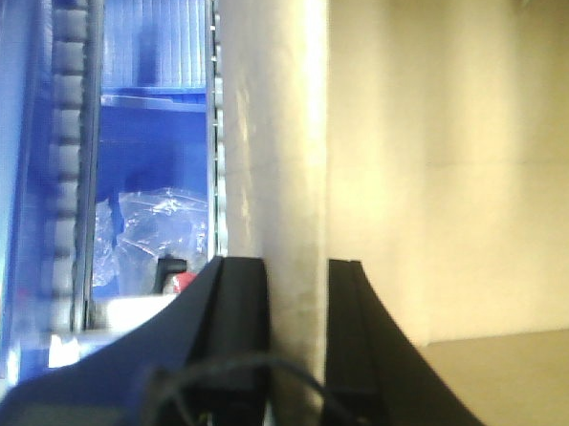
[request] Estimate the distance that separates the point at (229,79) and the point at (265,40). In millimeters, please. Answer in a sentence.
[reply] The actual distance between the point at (229,79) and the point at (265,40) is close to 68 millimeters.
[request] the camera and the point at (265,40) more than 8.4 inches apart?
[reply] Nope
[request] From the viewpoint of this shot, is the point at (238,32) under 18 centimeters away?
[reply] Yep
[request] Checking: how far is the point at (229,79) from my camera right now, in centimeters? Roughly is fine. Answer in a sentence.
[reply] The estimated depth of the point at (229,79) from the camera is 17 centimeters.
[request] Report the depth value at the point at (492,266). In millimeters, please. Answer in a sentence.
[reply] In this image, the depth of the point at (492,266) is roughly 345 millimeters.
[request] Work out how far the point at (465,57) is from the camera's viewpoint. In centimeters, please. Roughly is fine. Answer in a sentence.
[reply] The point at (465,57) is at a depth of 34 centimeters.
